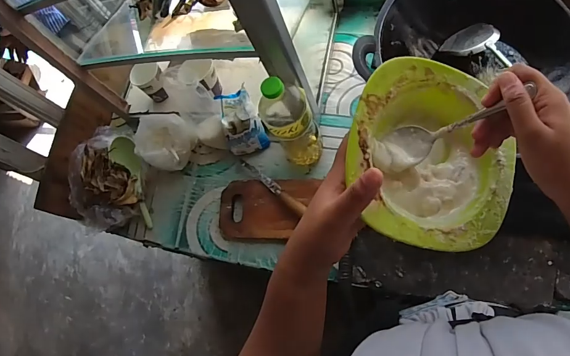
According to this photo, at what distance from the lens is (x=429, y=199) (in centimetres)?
33.9

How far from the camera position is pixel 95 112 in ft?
2.888

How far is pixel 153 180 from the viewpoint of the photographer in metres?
0.844

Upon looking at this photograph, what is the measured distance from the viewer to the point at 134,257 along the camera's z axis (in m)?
1.800

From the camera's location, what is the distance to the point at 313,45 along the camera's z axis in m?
0.757

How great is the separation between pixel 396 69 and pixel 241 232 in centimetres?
49.0

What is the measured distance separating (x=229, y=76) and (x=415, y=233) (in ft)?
2.081

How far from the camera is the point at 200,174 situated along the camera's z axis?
0.807 meters

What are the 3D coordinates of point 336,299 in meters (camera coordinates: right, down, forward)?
(0.087, 0.217, 0.652)

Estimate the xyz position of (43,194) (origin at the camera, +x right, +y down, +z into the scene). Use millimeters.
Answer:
(-576, 31, 760)

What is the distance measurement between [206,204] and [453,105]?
0.555 meters

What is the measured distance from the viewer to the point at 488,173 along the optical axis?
1.111 feet

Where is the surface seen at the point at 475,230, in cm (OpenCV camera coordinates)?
(17.5, 4.9, 31.7)

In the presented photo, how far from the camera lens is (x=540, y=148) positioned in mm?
230

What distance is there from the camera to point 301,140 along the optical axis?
72.8 centimetres
